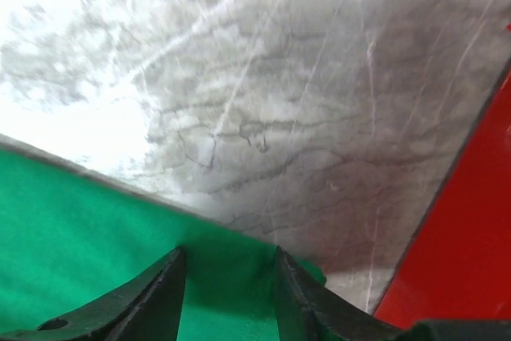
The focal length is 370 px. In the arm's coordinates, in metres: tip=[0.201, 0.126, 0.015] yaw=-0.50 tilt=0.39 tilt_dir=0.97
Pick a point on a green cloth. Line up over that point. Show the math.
Green cloth: pixel (35, 238)
Spot straight below the gripper: (228, 251)
Gap right in the image ≈ -0.076 m
Gap up in the image ≈ 0.010 m
Image right, in the arm's axes = (cos(yaw), sin(yaw)) = (cos(-0.50), sin(-0.50)) = (0.878, -0.479)
Image up, in the arm's axes = (-sin(yaw), cos(yaw)) = (0.479, 0.878)
Move = gap right × image right + gap up × image up = -0.076 × (0.878, -0.479) + 0.010 × (0.479, 0.878) = (-0.062, 0.045) m
Goal = tip + move = (0.201, 0.126) + (-0.062, 0.045) = (0.139, 0.171) m
Length of the move = √((-0.062)² + 0.045²) = 0.077 m
Lined up before the move (within 0.02 m)? 0.077 ≥ 0.02, so no
